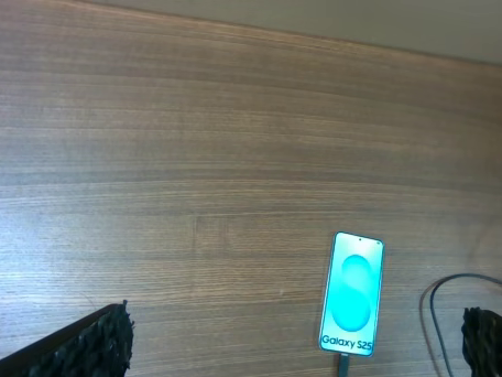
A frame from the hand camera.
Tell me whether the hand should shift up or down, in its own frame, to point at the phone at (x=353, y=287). down
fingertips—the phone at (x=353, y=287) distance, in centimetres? about 37.1 centimetres
